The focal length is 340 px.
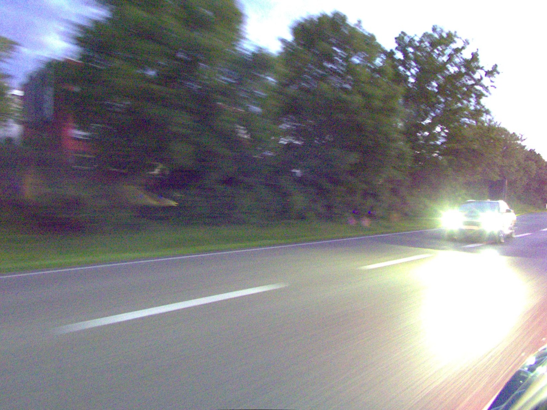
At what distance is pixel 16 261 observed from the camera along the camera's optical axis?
8.15m

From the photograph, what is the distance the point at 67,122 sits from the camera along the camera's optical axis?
604 inches

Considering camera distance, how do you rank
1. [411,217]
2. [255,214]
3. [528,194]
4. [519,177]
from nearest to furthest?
[255,214]
[411,217]
[519,177]
[528,194]

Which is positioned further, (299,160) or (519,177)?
(519,177)

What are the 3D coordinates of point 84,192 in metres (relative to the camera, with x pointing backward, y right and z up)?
(-11.77, -6.72, 0.41)

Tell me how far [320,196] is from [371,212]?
223 inches

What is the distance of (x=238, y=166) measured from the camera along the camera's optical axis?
53.1ft

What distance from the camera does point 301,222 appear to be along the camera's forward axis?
1796cm

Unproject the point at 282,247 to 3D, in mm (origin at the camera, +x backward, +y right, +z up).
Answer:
(-10954, 287, -1308)

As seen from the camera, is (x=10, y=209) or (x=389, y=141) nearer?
(x=10, y=209)

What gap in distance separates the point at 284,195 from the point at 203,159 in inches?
224

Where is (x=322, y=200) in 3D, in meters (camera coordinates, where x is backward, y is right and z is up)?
(-19.74, 2.80, 0.28)

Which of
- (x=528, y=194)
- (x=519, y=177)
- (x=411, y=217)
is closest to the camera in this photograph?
(x=411, y=217)

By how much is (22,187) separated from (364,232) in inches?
556

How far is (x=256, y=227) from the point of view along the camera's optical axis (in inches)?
648

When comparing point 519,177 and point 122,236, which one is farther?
point 519,177

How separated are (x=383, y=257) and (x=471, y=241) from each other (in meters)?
6.12

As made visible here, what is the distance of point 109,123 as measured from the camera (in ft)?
41.0

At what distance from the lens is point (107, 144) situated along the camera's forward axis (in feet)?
42.7

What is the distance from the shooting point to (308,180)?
2260 centimetres

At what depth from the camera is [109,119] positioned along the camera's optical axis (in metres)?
12.3

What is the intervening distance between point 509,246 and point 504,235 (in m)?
1.16

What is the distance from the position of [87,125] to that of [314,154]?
12.1 meters
